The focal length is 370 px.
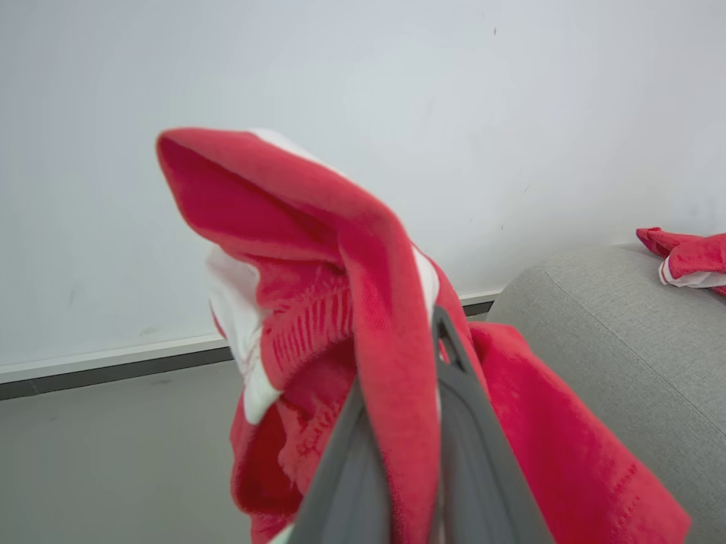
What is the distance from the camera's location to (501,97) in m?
0.616

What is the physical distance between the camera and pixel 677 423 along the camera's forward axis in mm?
347

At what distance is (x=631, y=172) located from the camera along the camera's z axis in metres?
0.832

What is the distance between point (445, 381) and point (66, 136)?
0.568 m

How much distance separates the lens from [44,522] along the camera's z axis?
19.44 inches

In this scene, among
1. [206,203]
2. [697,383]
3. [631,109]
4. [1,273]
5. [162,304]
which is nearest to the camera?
[206,203]

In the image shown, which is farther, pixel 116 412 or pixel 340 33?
pixel 116 412

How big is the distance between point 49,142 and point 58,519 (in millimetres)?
487

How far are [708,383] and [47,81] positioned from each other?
80.1 centimetres

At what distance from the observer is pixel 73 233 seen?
53.0 centimetres

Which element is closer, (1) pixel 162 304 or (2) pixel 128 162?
(2) pixel 128 162

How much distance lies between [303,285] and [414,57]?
54.0 cm

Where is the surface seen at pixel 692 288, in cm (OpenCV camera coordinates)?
(46.2, 2.2, 46.2)

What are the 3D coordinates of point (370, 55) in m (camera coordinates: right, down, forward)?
(0.012, -0.299, 0.519)

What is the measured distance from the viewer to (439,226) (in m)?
0.734

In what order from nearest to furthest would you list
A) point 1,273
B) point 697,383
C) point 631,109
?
1. point 697,383
2. point 1,273
3. point 631,109

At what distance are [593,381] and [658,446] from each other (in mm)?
96

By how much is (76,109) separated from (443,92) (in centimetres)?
48.2

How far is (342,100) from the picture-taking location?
0.542 meters

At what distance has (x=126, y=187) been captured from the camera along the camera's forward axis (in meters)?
0.520

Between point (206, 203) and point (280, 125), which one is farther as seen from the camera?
point (280, 125)

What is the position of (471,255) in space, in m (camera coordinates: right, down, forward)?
(0.245, -0.037, 0.816)

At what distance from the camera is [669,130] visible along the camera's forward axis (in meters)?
0.786
